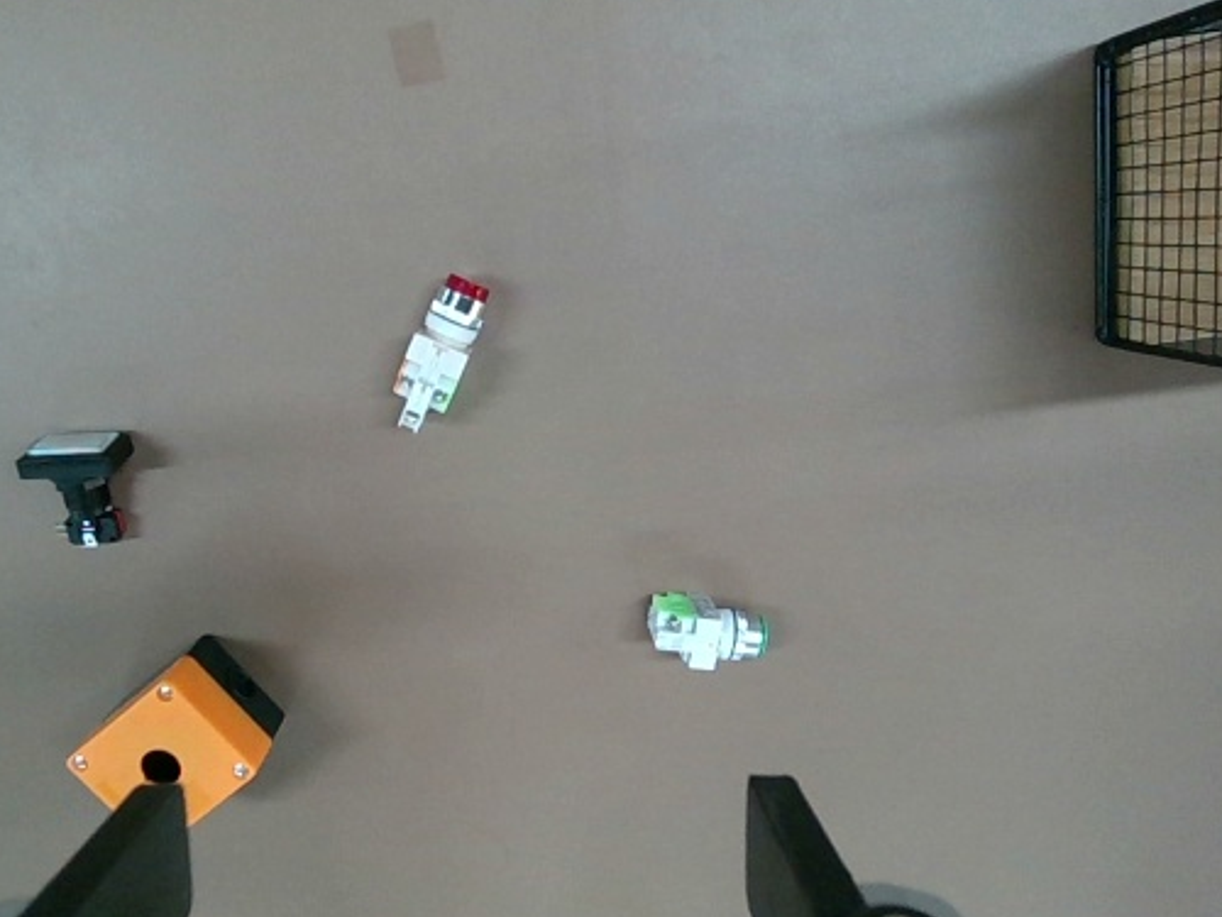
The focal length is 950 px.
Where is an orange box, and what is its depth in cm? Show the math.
Pixel: (201, 727)
Endpoints: (134, 694), (227, 795)
Apparent size = √((227 - 134)² + (795 - 694)²) = 137 px
True size ≈ 7.3 cm
Distance = focal length × true size / apparent size = 950 × 7.3 / 137 = 50.6 cm
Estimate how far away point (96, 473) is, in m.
0.51
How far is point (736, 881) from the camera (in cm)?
59.1
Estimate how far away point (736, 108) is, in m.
0.49
